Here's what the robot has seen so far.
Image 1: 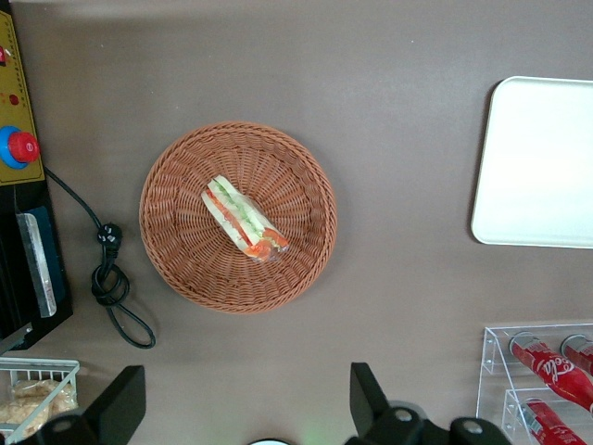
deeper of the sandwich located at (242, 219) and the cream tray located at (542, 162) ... The cream tray
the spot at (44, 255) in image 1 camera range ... 52.8cm
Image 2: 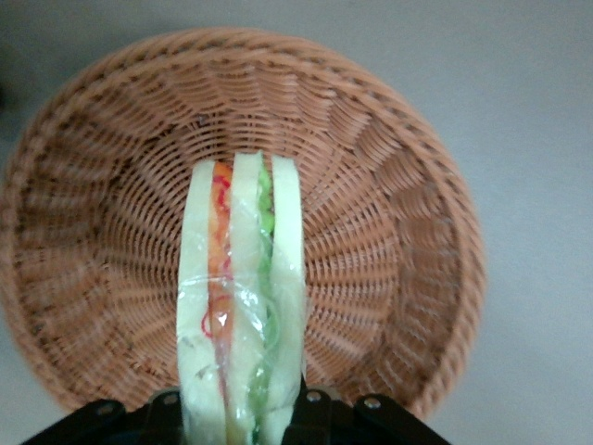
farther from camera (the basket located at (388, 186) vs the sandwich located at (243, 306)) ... The basket
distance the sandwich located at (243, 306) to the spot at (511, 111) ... 21.7cm
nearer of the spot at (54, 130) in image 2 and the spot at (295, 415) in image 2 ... The spot at (295, 415) in image 2
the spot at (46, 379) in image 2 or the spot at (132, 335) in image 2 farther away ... The spot at (132, 335) in image 2
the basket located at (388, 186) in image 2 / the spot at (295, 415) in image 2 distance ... 15.8cm
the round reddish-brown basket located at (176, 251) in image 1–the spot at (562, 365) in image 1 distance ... 62.6cm
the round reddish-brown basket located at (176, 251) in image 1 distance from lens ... 56.6cm
